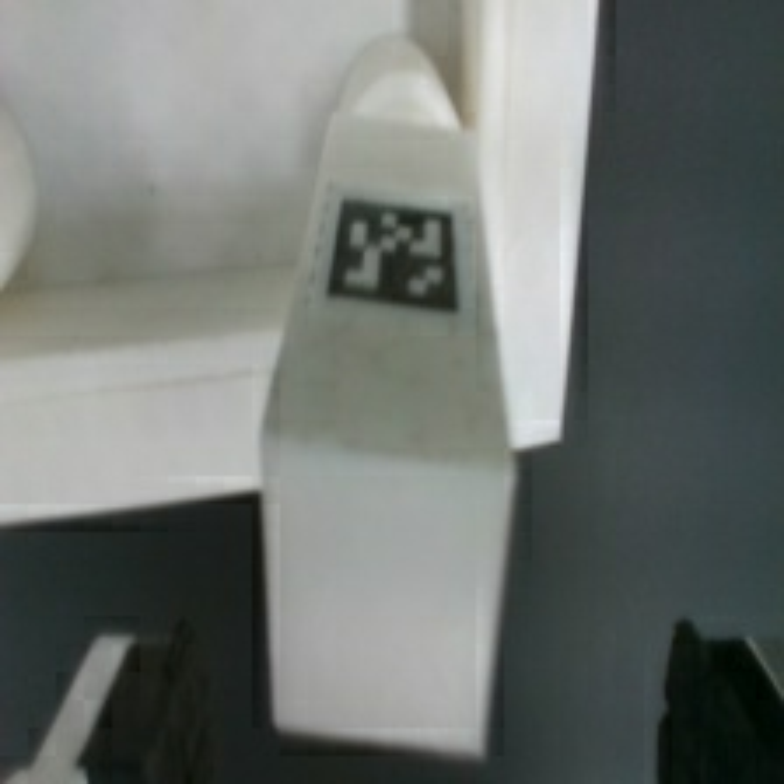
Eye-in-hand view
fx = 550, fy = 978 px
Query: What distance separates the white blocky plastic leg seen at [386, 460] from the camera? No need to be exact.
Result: 7 cm.
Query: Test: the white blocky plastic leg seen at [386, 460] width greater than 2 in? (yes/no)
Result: No.
